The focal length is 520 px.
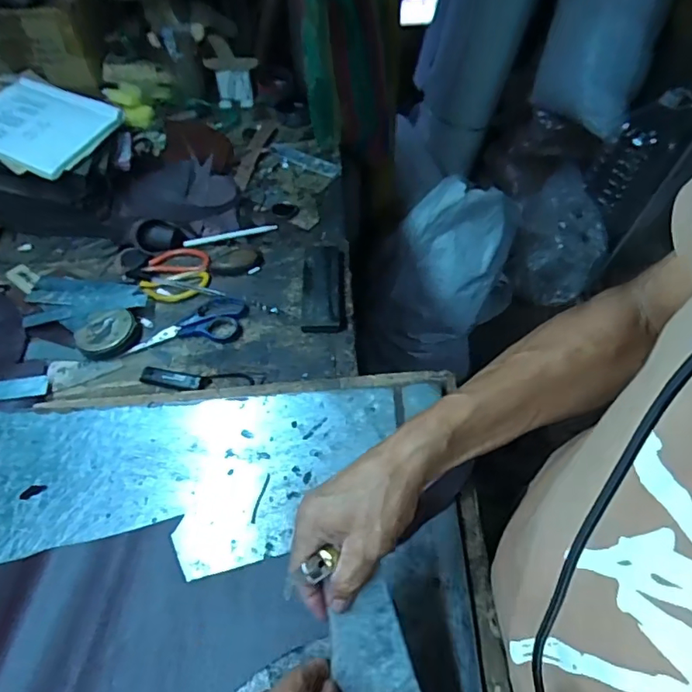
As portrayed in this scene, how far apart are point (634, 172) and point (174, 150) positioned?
1.273 metres

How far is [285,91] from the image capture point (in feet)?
3.306

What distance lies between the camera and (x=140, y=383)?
64.6 centimetres

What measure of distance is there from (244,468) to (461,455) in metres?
0.259

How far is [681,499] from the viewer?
23.3 centimetres

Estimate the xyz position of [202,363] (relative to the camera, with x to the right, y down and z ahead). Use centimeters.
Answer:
(-18.3, 2.2, 65.4)

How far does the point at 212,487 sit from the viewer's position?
536 mm

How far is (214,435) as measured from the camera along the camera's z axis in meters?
0.566

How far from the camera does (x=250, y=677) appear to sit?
438 mm

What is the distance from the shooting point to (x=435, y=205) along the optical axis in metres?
1.148

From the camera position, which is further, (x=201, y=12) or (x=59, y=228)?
(x=201, y=12)

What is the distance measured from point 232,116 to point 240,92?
1.94 inches

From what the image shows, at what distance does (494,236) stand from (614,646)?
106.2cm

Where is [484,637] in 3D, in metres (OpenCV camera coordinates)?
(0.119, 0.250, 0.442)

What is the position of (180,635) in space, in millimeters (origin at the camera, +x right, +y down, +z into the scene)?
(-146, 256, 456)

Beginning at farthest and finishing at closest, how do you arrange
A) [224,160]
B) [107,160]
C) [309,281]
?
1. [224,160]
2. [107,160]
3. [309,281]

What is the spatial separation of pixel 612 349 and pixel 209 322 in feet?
1.597

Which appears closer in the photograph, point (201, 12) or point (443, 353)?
point (201, 12)

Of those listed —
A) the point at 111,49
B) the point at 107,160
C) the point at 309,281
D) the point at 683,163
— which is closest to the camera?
the point at 309,281

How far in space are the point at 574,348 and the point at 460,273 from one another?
0.909 meters

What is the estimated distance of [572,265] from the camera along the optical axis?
5.175ft

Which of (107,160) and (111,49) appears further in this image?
(111,49)

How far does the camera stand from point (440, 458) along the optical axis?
1.196ft
